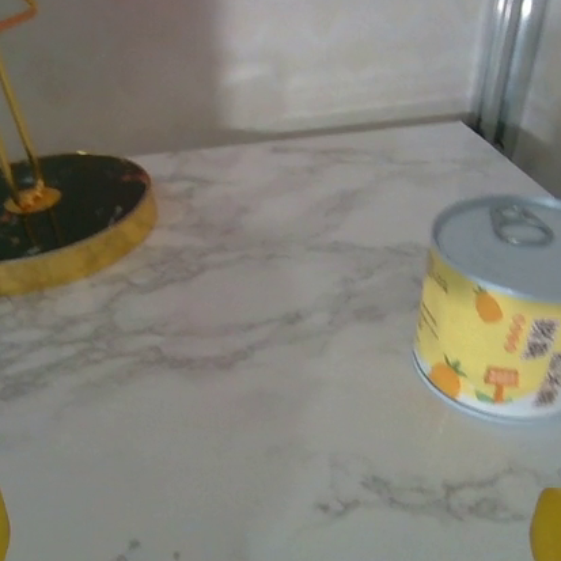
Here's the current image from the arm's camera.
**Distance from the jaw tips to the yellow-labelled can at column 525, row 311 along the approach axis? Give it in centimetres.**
around 9.3 centimetres

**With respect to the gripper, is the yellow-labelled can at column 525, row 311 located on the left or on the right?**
right

